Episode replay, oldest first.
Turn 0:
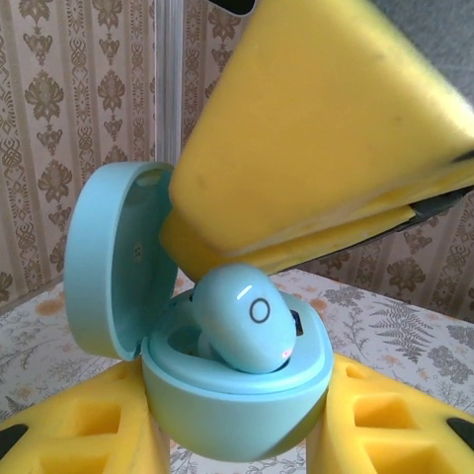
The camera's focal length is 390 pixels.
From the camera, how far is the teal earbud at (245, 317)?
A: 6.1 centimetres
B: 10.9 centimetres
A

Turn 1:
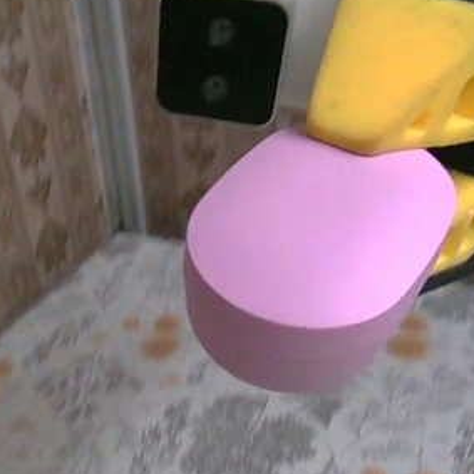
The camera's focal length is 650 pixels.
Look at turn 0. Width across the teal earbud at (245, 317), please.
1.4 centimetres

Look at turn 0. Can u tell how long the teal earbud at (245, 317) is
2.0 centimetres

